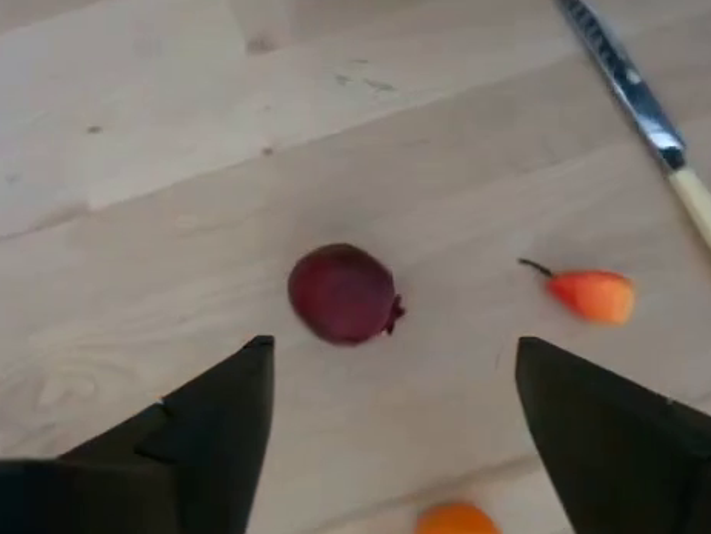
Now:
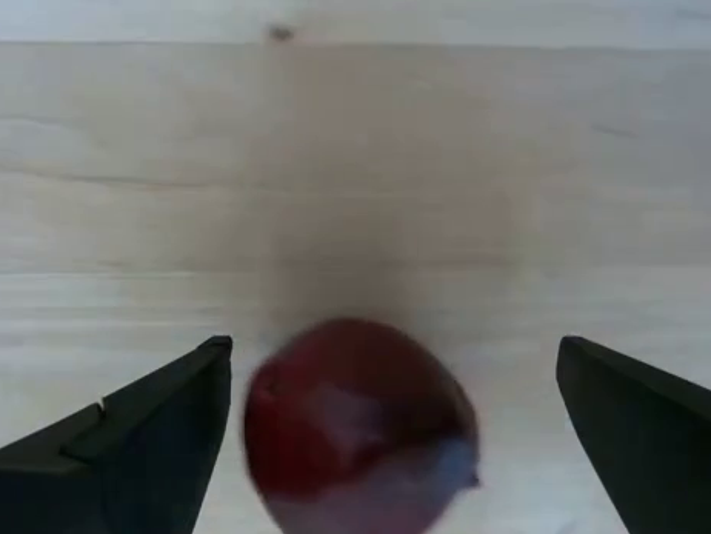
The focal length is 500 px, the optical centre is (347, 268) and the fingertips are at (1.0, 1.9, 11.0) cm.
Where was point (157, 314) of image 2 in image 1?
[253, 284]
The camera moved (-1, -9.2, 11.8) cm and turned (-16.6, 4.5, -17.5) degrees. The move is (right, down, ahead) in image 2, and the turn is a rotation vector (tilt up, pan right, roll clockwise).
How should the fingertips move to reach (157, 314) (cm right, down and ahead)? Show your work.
Match in image 1: (253, 284)
Lens distortion: small
Without the rotation = (253, 284) rotated by (16.6, -4.5, 17.5) degrees = (230, 100)
Disparity in y = 100 − 314 = -214 px
Pixels from centre = 100 − 268 = -168 px
Depth = (focal length × move down − pixels from centre × move ahead) ÷ disparity = (500 × (-9.2) − (-168) × 11.8) ÷ (-214) = (-4600 − (-1982.4)) ÷ (-214) = -2617.6 ÷ (-214) = 12.2 cm
Right of the camera = (x − centre x) × depth ÷ focal length = (157 − 347) × 12.2 ÷ 500 = -4.6 cm
Down from the camera = (y − centre y) × depth ÷ focal length = (314 − 268) × 12.2 ÷ 500 = 1.1 cm
From the fingertips = (right, down, depth) − fingertips = (-4.6, 1.1, 12.2) − (1.0, 1.9, 11.0) = (-5.6, -0.8, 1.2) cm
Would the fingertips close on that exact spot? no
